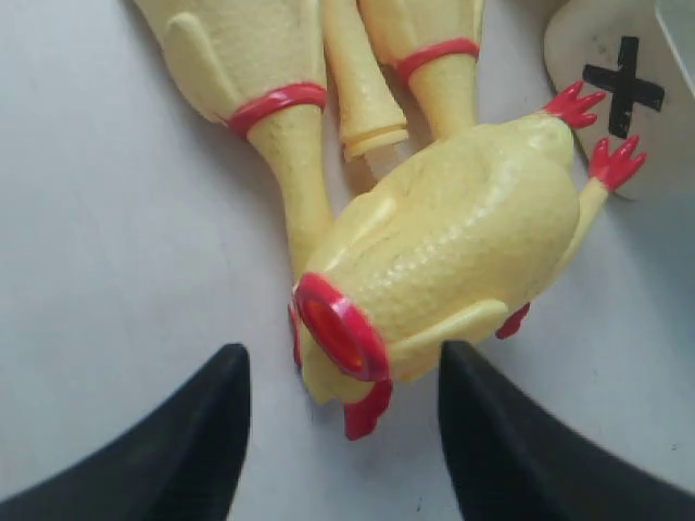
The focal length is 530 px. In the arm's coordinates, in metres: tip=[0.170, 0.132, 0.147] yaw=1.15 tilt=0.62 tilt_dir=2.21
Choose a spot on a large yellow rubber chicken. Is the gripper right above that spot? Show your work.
Large yellow rubber chicken: pixel (436, 257)
Where the gripper would land: (231, 353)
Gap right in the image ≈ 0.054 m
Gap up in the image ≈ 0.038 m
Image right, in the arm's axes = (cos(yaw), sin(yaw)) = (cos(1.15), sin(1.15)) = (0.408, 0.913)
Image up, in the arm's axes = (-sin(yaw), cos(yaw)) = (-0.913, 0.408)
Move = gap right · image right + gap up · image up = 0.054 · (0.408, 0.913) + 0.038 · (-0.913, 0.408) = (-0.013, 0.065) m
New position = tip + move = (0.170, 0.132) + (-0.013, 0.065) = (0.157, 0.197) m
Distance to move = √((-0.013)² + 0.065²) = 0.066 m
Lined up (within 0.02 m)? 0.066 ≥ 0.02, so no
